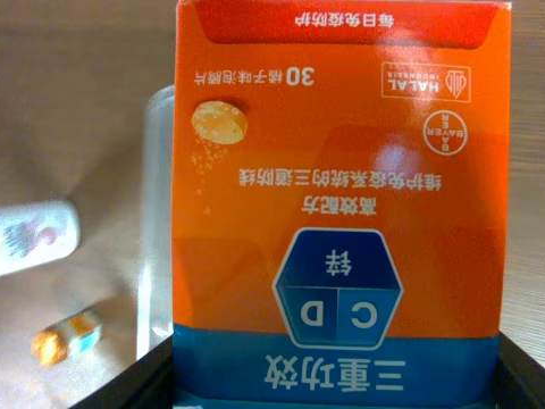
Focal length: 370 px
Are the gripper fingertips closer than 83 cm to the white bottle?
Answer:
yes
